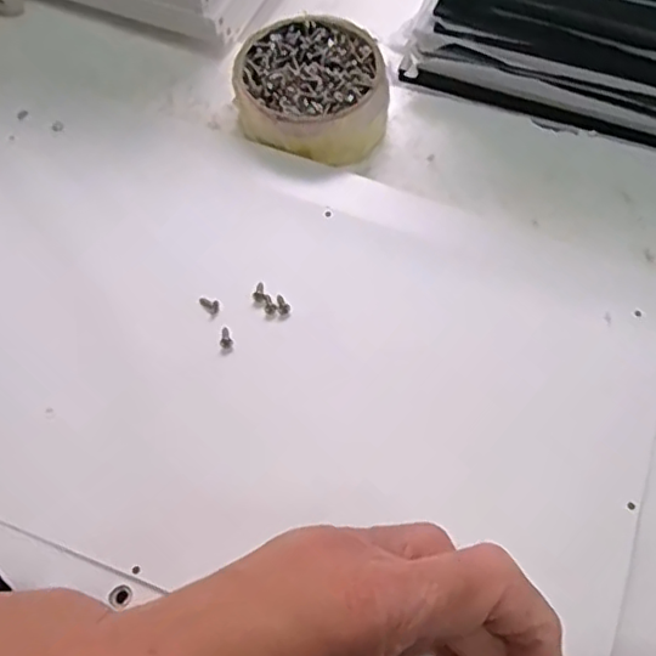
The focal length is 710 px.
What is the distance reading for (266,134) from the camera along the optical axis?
1.279 ft

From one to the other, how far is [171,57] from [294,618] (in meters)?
0.380

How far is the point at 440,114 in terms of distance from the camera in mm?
433

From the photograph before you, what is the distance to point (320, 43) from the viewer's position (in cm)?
41.2

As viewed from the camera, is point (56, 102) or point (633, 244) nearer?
point (633, 244)

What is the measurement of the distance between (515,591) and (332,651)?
0.058 meters

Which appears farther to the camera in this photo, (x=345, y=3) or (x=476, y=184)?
(x=345, y=3)

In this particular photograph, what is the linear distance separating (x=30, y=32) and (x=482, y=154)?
295 millimetres

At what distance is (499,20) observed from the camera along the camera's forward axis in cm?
39.9

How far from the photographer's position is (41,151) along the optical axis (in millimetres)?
411

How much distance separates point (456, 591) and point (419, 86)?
0.335m

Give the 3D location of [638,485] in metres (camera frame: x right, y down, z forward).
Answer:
(0.133, 0.067, 0.295)

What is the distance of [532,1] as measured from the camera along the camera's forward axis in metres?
0.387

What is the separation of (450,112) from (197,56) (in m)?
0.166

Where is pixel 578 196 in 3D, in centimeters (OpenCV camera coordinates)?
(14.5, -7.6, 40.0)

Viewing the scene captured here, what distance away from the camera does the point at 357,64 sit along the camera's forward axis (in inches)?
15.80

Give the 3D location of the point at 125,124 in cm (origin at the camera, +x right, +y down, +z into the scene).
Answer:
(-11.6, -11.8, 42.5)

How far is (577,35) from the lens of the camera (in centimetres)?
39.0

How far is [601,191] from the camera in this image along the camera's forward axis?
0.401 meters

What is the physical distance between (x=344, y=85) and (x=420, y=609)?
285mm

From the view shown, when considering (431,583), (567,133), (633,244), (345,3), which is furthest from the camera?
(345,3)

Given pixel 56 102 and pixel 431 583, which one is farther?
pixel 56 102

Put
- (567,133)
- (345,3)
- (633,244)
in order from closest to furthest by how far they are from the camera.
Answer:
1. (633,244)
2. (567,133)
3. (345,3)
